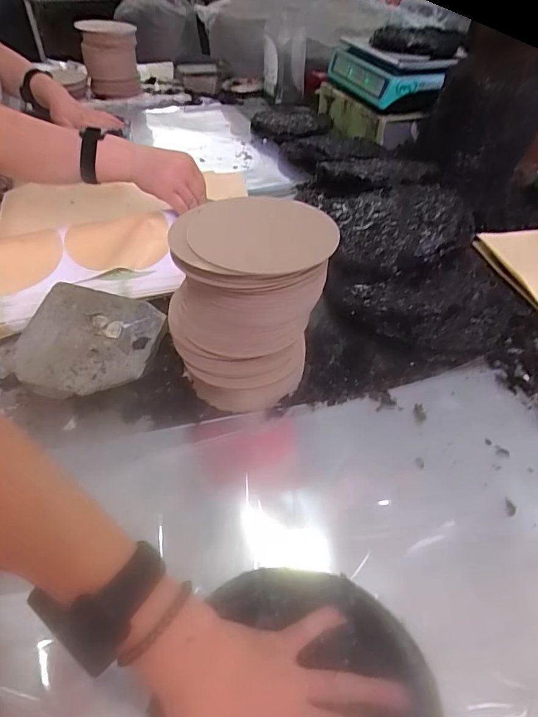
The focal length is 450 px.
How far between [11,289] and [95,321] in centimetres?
15.1

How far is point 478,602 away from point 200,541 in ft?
0.810

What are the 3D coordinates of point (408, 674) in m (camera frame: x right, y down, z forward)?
(0.091, 0.206, 0.295)

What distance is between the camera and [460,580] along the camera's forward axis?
0.395m

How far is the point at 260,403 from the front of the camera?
51.4 cm

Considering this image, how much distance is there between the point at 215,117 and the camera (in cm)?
120.3

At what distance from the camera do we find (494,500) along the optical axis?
0.445 meters

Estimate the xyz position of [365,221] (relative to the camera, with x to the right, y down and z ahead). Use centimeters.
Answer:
(13.8, -19.5, 64.3)

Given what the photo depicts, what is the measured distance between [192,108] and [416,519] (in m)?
1.225

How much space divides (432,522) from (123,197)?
69.4 centimetres

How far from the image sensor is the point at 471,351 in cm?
56.9

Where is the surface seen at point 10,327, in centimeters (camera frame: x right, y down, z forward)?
(-33.3, -4.0, 58.2)

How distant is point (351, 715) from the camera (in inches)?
11.32

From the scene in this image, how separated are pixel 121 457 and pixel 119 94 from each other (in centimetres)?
112.8

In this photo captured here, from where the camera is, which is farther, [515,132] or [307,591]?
[515,132]

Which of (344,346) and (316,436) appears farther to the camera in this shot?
(344,346)

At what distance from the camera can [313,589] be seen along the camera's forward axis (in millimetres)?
330

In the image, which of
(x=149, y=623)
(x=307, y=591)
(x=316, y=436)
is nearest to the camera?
(x=149, y=623)

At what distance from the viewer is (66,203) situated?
0.843 metres

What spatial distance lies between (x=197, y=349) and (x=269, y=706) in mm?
295

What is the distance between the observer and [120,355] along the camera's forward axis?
535 millimetres

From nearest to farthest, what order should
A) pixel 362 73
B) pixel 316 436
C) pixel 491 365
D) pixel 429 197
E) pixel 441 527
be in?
pixel 441 527 → pixel 316 436 → pixel 491 365 → pixel 429 197 → pixel 362 73

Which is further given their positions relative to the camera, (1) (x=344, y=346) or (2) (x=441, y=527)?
(1) (x=344, y=346)
